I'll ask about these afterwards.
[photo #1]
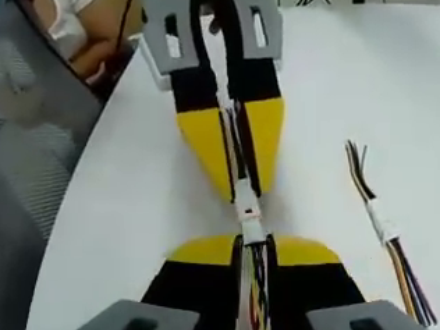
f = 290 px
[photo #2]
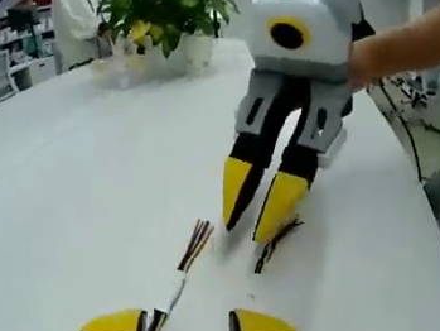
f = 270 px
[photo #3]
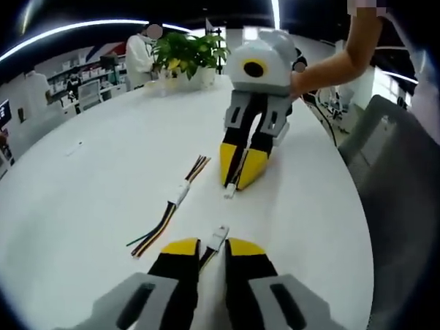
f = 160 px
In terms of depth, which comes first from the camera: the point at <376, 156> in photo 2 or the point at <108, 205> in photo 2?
The point at <108, 205> in photo 2, I think.
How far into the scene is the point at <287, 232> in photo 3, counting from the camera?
Looks like 0.130 m.
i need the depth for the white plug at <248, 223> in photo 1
Close to 0.140 m.
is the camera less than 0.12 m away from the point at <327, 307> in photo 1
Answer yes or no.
yes
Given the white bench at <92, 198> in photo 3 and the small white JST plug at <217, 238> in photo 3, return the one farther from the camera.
The white bench is farther.
